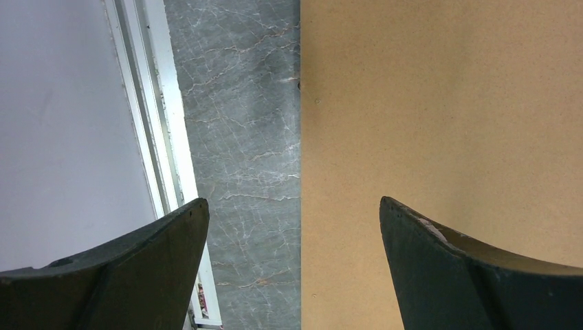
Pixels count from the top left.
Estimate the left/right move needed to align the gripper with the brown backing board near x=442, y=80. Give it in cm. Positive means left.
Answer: -10.5
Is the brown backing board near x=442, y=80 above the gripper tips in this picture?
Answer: yes
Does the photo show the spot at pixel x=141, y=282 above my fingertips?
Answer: no
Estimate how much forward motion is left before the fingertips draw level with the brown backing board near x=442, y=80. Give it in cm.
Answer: 9.7
